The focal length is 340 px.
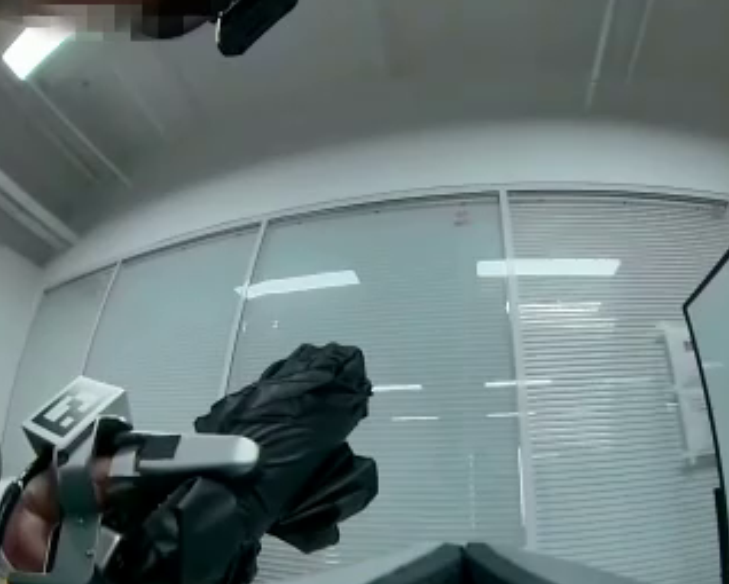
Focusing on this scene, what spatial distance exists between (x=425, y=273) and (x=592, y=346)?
0.692 metres

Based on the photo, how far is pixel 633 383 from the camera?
0.880 metres

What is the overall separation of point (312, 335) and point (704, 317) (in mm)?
1358

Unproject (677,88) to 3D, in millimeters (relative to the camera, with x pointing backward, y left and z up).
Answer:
(-1625, -1912, 1524)

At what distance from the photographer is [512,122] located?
5.793 ft

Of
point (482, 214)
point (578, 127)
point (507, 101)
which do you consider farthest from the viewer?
point (507, 101)

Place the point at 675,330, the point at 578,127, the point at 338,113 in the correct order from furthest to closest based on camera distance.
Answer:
1. the point at 338,113
2. the point at 578,127
3. the point at 675,330

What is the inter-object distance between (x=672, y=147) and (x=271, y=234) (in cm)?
215.6

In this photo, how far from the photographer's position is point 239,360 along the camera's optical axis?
1.437 m

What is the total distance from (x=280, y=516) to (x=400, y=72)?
2709 mm

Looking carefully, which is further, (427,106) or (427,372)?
(427,106)

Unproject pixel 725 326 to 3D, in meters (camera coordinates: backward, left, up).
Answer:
(-0.590, -0.921, -0.036)

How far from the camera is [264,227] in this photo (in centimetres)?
181.3

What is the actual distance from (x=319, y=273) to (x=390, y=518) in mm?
1014

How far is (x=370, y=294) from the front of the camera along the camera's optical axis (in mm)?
1392

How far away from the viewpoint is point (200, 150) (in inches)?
102.77

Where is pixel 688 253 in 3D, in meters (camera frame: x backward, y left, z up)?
(-1.061, -1.314, 0.244)

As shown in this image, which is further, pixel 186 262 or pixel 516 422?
pixel 186 262

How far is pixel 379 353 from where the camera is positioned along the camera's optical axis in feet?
4.061

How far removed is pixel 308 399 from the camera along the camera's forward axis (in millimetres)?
257

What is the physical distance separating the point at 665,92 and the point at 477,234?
181.2 cm

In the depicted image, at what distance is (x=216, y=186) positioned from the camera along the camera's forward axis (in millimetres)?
2246

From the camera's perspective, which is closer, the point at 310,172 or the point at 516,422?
the point at 516,422
